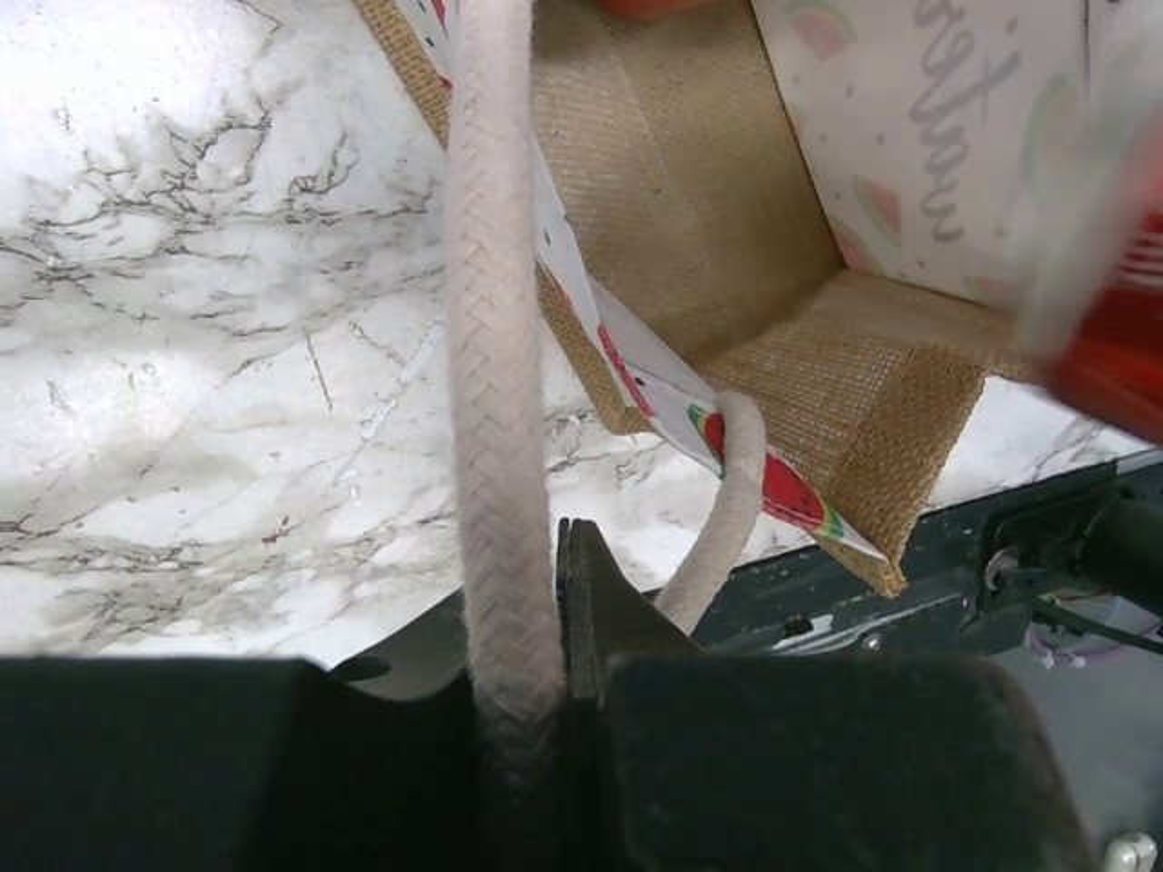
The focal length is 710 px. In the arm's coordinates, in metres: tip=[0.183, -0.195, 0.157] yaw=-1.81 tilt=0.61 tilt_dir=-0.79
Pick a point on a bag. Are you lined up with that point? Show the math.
Bag: at (713, 286)
Going straight down, the gripper lands at: (437, 367)
Offset right in the image ≈ 0.116 m
Offset up in the image ≈ 0.026 m
Image right, in the arm's axes = (cos(yaw), sin(yaw)) = (cos(-1.81), sin(-1.81)) = (-0.237, -0.972)
Image up, in the arm's axes = (-sin(yaw), cos(yaw)) = (0.972, -0.237)
Move = offset right · image right + offset up · image up = 0.116 · (-0.237, -0.972) + 0.026 · (0.972, -0.237) = (-0.002, -0.119) m
Goal = tip + move = (0.183, -0.195) + (-0.002, -0.119) = (0.181, -0.314) m
Length of the move = √((-0.002)² + (-0.119)²) = 0.119 m
Lined up (within 0.02 m)? 0.119 ≥ 0.02, so no
